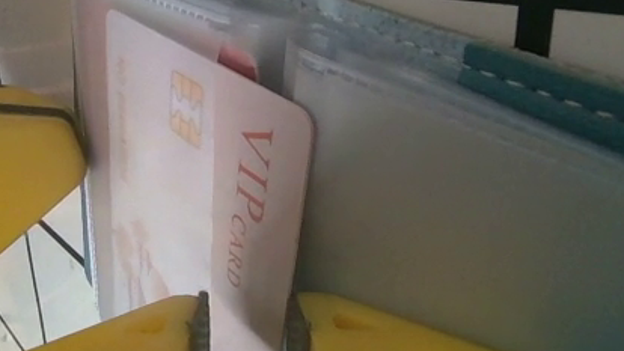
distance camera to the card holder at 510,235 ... 2.7 inches
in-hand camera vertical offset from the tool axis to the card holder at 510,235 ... up 1.1 inches
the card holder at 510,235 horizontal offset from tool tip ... right 1.2 inches
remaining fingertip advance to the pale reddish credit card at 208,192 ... 0.9 inches
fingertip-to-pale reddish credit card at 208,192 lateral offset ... left 0.3 inches
